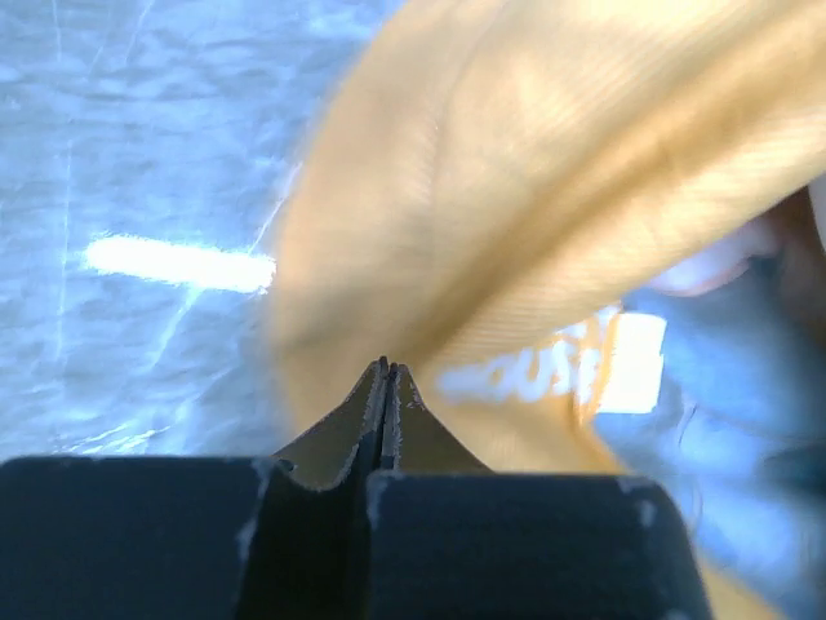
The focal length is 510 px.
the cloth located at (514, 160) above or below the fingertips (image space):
above
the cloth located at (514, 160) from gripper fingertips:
11 cm
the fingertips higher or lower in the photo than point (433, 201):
lower
